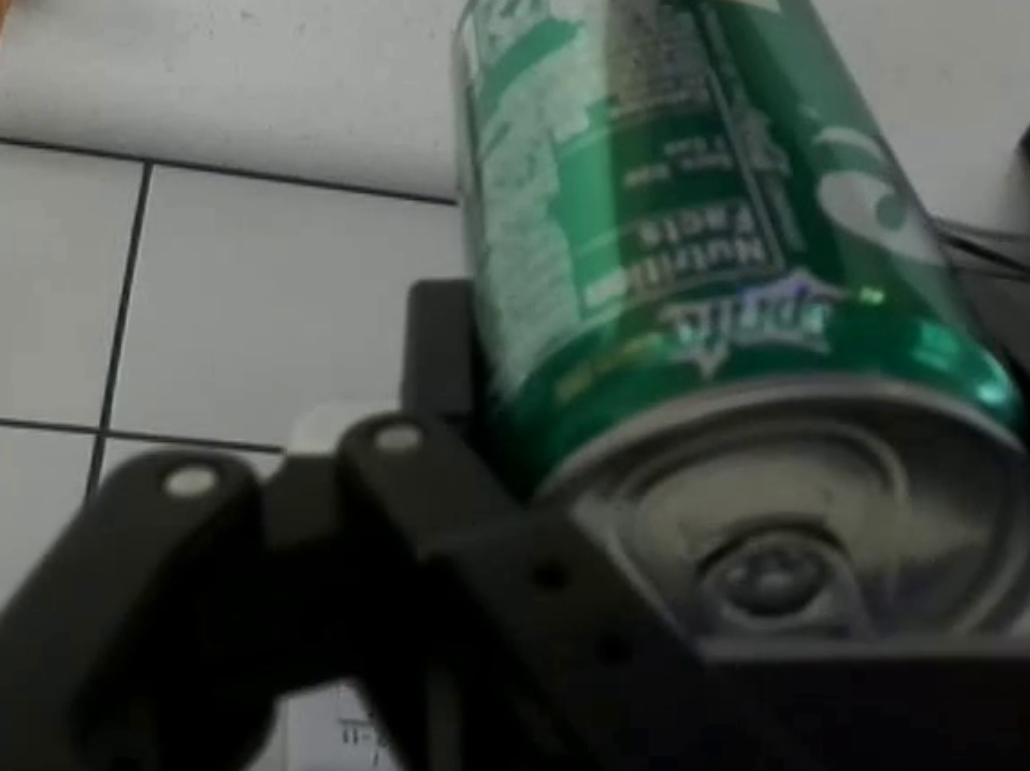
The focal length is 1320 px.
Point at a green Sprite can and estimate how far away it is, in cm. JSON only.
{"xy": [756, 405], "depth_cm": 12.4}
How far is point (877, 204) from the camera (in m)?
0.143
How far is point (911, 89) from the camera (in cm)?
79.4
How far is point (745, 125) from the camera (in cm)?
14.8
